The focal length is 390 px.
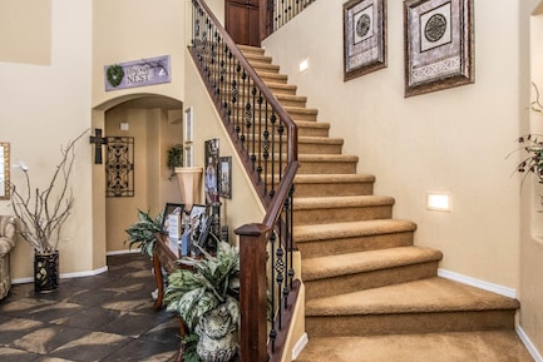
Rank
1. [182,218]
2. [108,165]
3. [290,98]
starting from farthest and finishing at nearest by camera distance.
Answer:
[108,165] > [290,98] > [182,218]

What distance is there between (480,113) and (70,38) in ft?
16.2

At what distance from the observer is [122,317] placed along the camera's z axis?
374 centimetres

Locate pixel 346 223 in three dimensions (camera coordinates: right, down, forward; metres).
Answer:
(0.63, 0.35, 3.19)

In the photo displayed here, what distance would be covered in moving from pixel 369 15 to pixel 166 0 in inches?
105

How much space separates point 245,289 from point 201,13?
3.83 m

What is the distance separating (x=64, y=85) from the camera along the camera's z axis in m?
5.13

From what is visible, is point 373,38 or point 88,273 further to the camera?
point 88,273

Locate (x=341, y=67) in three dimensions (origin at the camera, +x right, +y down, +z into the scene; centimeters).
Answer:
(78, -125, 419)

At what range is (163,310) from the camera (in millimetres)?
3931

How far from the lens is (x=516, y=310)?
2435 millimetres

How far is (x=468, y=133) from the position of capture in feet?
9.20

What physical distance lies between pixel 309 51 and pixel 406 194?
7.87 ft

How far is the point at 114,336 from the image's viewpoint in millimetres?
3302

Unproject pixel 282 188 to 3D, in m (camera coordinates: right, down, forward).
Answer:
(0.07, 0.04, 2.21)

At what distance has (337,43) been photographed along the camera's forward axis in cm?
426

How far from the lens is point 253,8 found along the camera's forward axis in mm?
7371

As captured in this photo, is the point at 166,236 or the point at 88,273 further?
the point at 88,273

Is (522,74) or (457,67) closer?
(522,74)

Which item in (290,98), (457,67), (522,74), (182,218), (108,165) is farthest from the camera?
(108,165)

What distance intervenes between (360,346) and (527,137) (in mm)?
1622

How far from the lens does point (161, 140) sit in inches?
273

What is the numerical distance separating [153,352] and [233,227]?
1097 mm
